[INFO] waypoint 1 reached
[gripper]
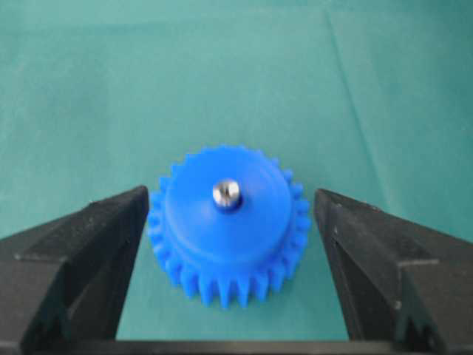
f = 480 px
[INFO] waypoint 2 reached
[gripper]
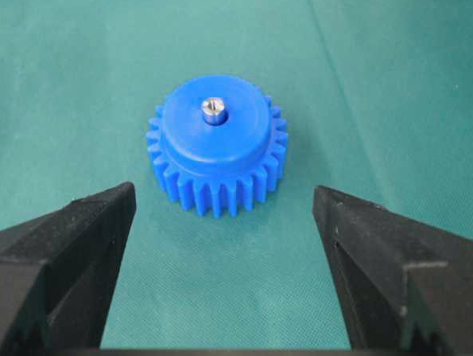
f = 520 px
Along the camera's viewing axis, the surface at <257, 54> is 36.0 cm out.
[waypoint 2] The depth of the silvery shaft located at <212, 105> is 27.5 cm.
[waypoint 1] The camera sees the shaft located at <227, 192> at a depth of 21.6 cm.
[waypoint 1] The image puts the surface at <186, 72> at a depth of 31.3 cm.
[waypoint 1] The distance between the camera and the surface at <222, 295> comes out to 22.4 cm.
